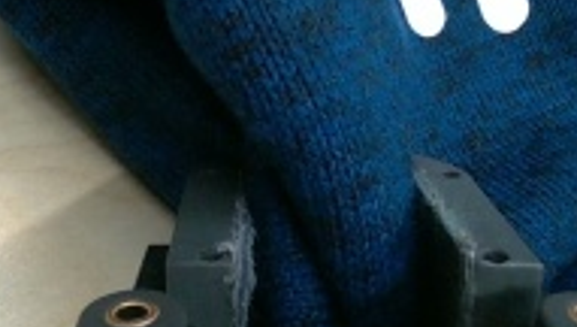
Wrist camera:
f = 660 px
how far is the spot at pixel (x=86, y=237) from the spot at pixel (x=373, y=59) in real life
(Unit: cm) about 5.7cm
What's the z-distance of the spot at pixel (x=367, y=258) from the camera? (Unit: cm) about 8.3cm
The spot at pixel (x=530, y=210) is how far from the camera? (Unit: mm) about 111mm
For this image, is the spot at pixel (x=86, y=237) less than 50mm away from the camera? nope
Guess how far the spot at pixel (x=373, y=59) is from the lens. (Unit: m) about 0.087m
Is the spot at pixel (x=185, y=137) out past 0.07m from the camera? yep
